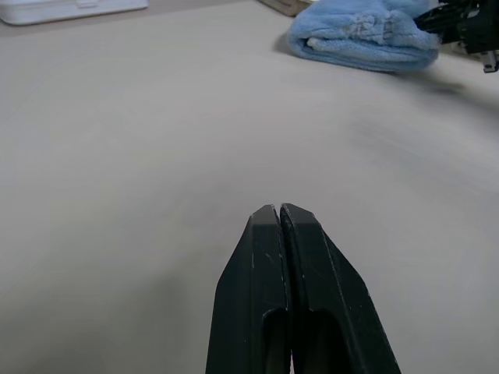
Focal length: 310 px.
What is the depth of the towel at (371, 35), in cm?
31.4
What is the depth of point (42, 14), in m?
0.386
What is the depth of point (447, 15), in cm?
28.8
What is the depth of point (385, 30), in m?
0.321
